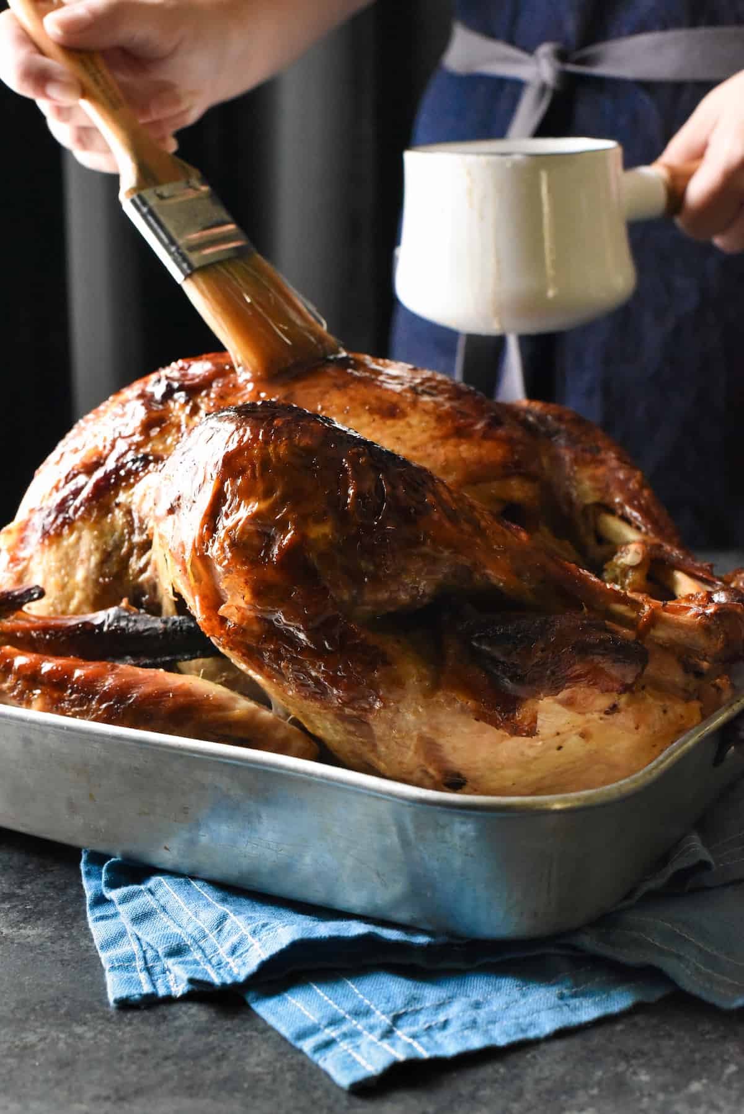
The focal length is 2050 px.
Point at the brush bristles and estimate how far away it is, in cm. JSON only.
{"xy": [258, 315], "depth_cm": 72.7}
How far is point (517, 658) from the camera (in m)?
0.598
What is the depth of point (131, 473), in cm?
72.3
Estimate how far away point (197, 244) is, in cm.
72.6
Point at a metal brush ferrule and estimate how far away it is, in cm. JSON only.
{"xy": [186, 225], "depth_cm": 72.8}
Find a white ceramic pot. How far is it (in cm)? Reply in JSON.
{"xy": [521, 232], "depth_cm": 76.8}
